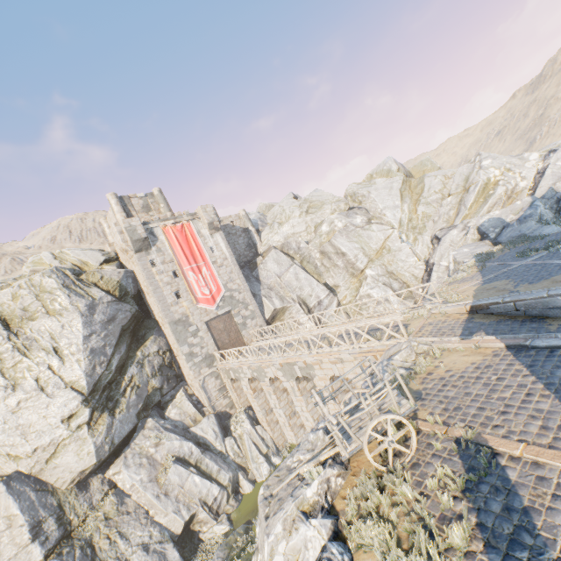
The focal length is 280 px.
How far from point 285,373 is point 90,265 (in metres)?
19.6

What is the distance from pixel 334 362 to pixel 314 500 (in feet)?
30.4

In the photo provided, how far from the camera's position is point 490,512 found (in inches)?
178

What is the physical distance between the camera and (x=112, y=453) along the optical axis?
19.7m

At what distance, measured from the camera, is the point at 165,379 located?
23.6 metres

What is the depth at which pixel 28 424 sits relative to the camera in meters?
17.5

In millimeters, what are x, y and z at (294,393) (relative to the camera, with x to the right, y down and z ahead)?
(963, 7498, 18672)

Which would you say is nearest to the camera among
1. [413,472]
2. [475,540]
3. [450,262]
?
[475,540]

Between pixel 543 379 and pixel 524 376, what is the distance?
1.31 ft

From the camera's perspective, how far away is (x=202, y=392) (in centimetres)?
2367

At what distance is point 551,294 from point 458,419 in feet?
23.6

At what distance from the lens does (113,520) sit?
55.8ft

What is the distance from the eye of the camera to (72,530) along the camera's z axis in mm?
16062

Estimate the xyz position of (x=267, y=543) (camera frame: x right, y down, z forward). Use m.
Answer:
(-0.23, 4.81, 5.14)

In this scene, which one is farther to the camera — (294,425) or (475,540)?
(294,425)

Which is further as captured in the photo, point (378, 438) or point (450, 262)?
point (450, 262)

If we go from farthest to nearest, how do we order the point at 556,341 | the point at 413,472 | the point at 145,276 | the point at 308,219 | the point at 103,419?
the point at 308,219 → the point at 145,276 → the point at 103,419 → the point at 556,341 → the point at 413,472

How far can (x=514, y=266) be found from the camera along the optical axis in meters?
15.1

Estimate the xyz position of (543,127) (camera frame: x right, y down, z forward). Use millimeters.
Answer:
(74245, -43114, 79062)

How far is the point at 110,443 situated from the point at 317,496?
18.6 meters

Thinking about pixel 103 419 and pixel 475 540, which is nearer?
pixel 475 540

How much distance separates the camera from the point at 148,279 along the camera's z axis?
23.8 metres

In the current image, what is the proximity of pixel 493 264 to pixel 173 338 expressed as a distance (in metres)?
24.1
